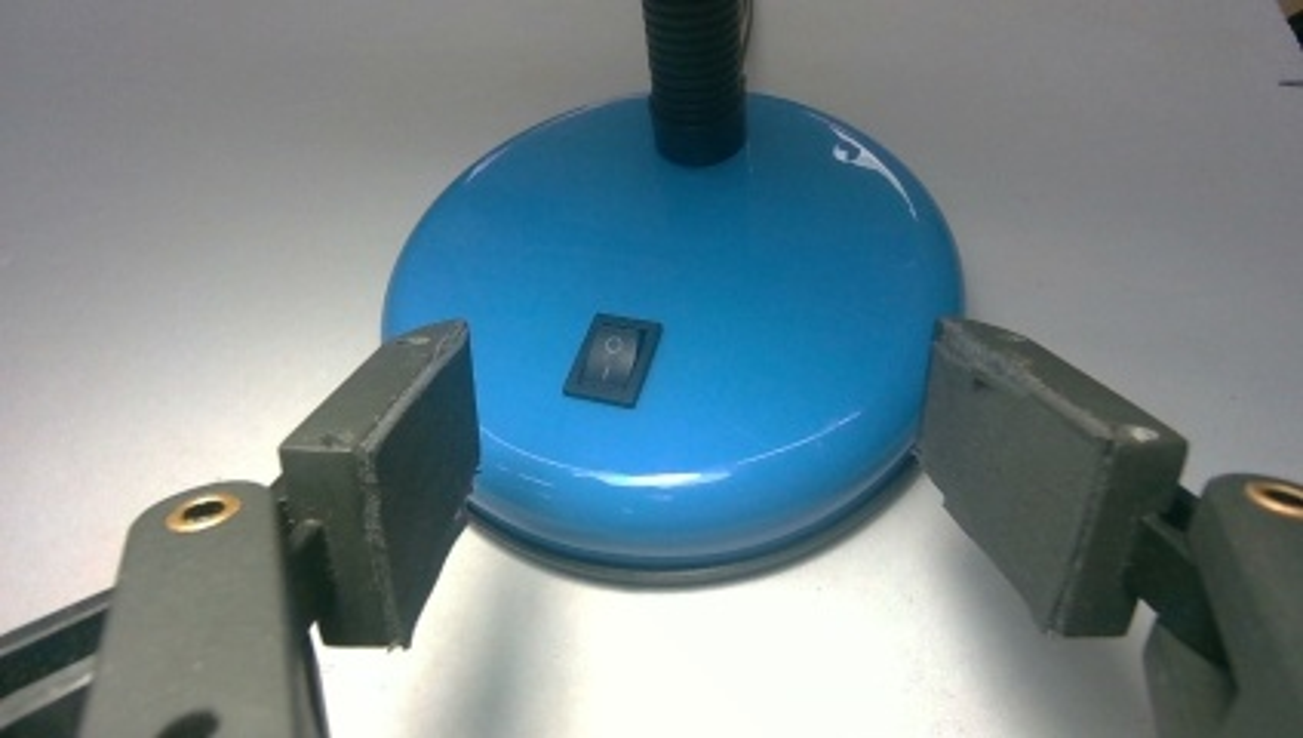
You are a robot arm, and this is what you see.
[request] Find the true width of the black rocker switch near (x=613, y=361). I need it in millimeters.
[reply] 14 mm.
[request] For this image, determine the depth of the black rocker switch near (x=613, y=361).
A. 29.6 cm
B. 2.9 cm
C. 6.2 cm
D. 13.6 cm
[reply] D
